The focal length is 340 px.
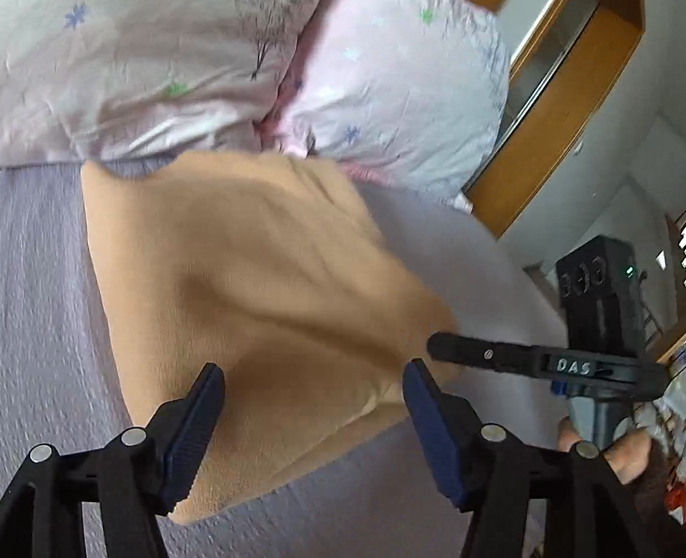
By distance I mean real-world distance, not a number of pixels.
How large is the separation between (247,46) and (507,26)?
710mm

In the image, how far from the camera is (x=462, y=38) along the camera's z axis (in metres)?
0.390

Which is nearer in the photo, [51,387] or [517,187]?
[51,387]

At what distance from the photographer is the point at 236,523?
12.1 centimetres

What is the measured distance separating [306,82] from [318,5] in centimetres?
10.6

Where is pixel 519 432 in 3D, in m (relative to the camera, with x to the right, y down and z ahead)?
(0.174, 0.147, 0.280)

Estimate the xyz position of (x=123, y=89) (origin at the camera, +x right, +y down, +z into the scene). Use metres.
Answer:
(-0.167, -0.150, 0.198)

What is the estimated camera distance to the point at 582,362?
0.152m

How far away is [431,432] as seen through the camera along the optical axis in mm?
87

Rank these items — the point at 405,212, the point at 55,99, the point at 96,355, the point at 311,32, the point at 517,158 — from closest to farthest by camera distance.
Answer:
the point at 96,355 < the point at 55,99 < the point at 311,32 < the point at 405,212 < the point at 517,158

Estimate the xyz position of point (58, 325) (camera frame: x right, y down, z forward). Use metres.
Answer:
(-0.146, 0.024, 0.132)

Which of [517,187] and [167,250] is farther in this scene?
[517,187]

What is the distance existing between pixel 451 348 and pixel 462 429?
0.132 meters

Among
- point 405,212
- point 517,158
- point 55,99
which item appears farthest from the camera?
point 517,158

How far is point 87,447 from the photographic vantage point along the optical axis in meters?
0.105

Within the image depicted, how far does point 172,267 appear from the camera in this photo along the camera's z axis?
0.483 ft

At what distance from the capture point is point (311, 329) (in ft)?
0.581

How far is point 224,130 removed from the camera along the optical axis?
29.2 centimetres

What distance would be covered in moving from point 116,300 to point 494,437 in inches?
6.30

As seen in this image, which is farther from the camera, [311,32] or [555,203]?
[555,203]

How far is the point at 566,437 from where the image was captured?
20.2cm

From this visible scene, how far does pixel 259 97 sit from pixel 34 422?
0.346 metres

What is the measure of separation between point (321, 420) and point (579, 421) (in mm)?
186
